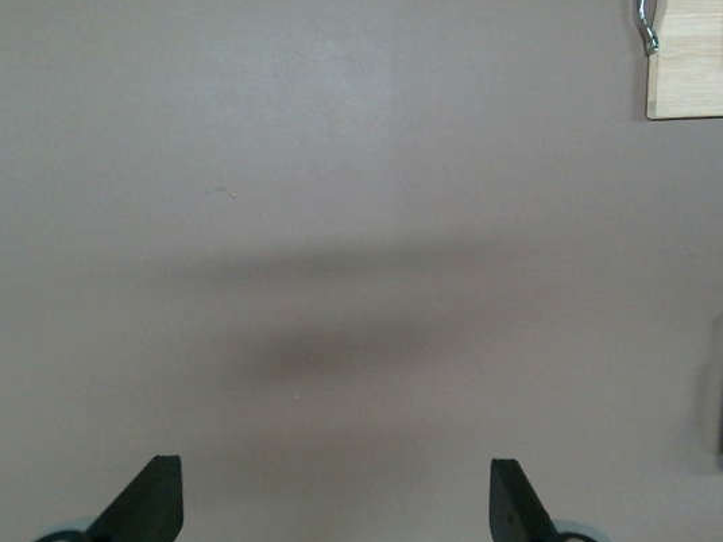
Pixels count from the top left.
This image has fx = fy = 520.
> Estimate, in the real 3D scene, the distance from point <669, 171> to point <101, 401>. Write numbers in words.
sixty-two centimetres
> I want to know how far point <443, 465> is from the camera. Write numbers in words.
fifty-seven centimetres
> What's the depth of point <234, 169> in this frame? Write numbers in words.
forty-nine centimetres
> Please report the distance between the lens and point <212, 426>. Write numbers in words.
fifty-five centimetres
> Camera-to-point <101, 401> range? Write numbers in words.
fifty-four centimetres
> What's the distance to point <250, 415> from the camera position? Write numbers in words.
fifty-five centimetres
